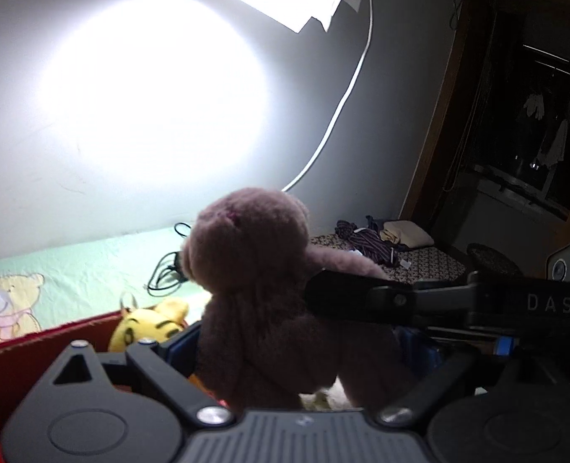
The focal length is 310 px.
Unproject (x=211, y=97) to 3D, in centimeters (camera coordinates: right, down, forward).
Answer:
(-17.7, -31.8, 68.2)

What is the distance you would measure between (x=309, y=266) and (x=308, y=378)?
0.047m

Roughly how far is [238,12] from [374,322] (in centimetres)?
74.5

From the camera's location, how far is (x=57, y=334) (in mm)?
251

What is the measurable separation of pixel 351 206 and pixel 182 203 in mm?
718

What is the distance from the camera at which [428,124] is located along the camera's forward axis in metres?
1.344

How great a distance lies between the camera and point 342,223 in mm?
1201

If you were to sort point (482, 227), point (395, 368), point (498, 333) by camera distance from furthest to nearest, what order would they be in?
point (482, 227) > point (395, 368) > point (498, 333)

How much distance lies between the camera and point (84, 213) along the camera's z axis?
603 millimetres

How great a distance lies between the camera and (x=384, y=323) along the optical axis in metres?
0.115

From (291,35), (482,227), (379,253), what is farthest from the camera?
(482,227)

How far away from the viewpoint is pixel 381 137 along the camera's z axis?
3.836ft

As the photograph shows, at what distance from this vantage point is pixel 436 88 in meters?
1.245

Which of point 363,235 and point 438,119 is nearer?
point 363,235

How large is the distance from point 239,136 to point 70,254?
0.509 m

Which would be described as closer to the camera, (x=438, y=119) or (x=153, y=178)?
(x=153, y=178)

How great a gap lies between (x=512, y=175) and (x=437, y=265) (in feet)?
4.984

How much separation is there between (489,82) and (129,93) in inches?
74.62

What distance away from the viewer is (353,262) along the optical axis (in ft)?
0.437

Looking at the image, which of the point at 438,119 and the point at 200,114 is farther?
the point at 438,119

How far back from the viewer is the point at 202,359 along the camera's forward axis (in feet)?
0.375

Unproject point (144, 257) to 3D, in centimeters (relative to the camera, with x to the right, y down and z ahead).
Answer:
(-30.8, 5.4, 63.1)

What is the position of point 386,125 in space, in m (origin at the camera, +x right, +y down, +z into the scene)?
(0.400, -0.429, 1.153)
